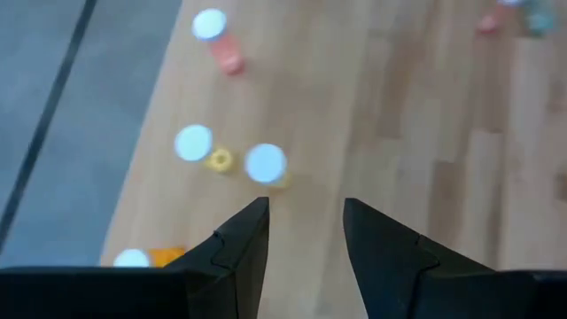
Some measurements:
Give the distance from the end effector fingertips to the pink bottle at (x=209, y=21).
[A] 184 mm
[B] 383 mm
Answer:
A
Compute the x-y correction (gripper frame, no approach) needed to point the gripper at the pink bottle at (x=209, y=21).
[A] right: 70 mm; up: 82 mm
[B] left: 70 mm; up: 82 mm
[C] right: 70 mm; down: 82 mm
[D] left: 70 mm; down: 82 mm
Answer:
B
